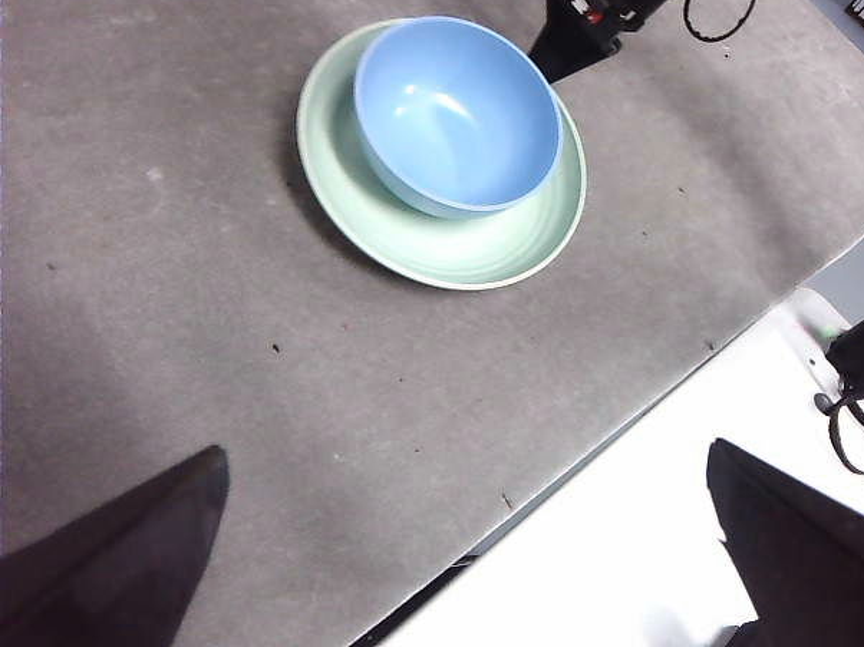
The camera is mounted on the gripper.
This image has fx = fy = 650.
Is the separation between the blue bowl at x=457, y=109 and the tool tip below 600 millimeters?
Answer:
Yes
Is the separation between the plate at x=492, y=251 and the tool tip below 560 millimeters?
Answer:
Yes
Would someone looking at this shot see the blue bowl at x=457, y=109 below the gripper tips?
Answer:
No
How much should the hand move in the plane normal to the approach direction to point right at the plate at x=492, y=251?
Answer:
Right: 15 millimeters, then down: 55 millimeters
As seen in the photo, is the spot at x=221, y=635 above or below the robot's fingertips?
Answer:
Below
